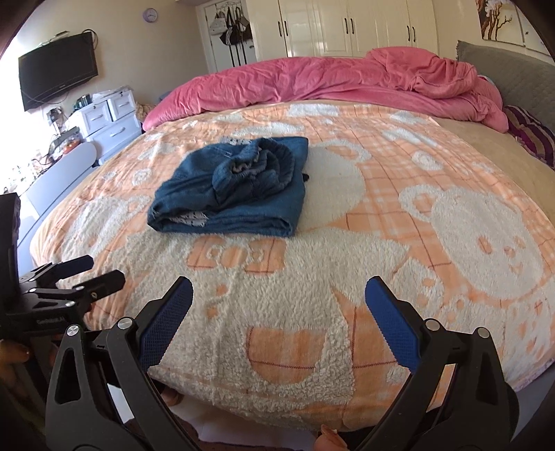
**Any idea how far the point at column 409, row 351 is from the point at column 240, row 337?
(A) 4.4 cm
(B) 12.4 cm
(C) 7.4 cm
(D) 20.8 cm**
B

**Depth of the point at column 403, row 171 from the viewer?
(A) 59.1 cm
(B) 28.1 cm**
B

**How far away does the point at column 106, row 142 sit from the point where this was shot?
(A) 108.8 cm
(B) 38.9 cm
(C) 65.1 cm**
A

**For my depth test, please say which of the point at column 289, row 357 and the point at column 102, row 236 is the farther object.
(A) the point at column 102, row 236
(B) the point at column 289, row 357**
A

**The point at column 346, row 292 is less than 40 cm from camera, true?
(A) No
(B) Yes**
B

